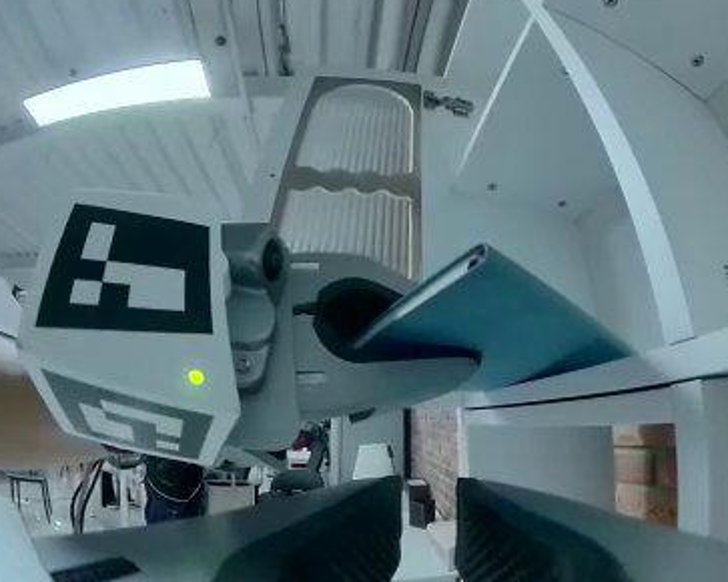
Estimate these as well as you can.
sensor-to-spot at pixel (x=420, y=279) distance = 38.9 cm.
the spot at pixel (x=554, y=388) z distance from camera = 16.2 cm.
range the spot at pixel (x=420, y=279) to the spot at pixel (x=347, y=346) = 26.0 cm.
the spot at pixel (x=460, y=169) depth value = 41.1 cm.
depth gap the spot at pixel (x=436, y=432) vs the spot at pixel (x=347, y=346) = 133.4 cm.
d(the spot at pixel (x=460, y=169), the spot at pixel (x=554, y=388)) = 34.5 cm.
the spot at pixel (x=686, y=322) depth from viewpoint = 7.7 cm.
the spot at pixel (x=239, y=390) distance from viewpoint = 11.5 cm.
